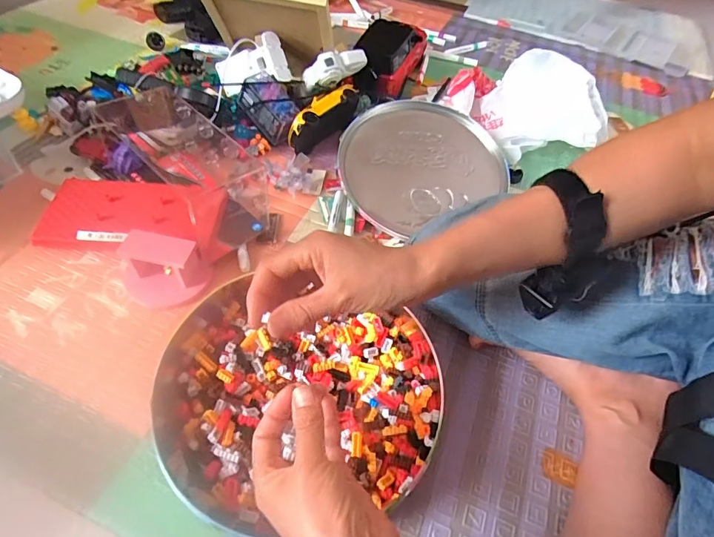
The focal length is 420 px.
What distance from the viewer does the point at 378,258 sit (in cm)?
27.6

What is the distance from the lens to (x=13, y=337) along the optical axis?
43.3 cm

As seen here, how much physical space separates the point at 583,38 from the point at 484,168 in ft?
2.37

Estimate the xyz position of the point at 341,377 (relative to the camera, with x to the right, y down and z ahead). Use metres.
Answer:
(-0.015, 0.106, 0.411)

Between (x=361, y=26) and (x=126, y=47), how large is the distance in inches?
20.35

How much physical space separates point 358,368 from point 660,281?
0.27 metres

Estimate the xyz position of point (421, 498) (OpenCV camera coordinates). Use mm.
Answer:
(57, 204, 375)

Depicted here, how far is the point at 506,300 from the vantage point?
15.49 inches

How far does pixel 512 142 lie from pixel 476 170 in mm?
97

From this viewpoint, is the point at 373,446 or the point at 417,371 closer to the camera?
the point at 373,446

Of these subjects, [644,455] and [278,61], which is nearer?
[644,455]

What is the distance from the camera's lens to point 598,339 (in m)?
0.36

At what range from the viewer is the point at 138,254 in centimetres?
45.4

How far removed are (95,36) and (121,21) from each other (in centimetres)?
10.9

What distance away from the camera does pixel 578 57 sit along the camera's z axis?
1.05 m

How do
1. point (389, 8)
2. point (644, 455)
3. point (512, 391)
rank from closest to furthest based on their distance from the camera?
1. point (644, 455)
2. point (512, 391)
3. point (389, 8)

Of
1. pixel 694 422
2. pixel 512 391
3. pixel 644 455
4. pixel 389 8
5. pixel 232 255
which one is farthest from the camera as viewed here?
pixel 389 8

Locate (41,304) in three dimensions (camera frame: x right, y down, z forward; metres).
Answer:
(-0.344, 0.039, 0.462)

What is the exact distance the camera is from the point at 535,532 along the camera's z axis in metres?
0.37

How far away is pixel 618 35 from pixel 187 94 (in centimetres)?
109.5

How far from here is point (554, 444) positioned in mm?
415

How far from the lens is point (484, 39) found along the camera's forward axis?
1022 millimetres

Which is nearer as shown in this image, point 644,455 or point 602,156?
point 602,156
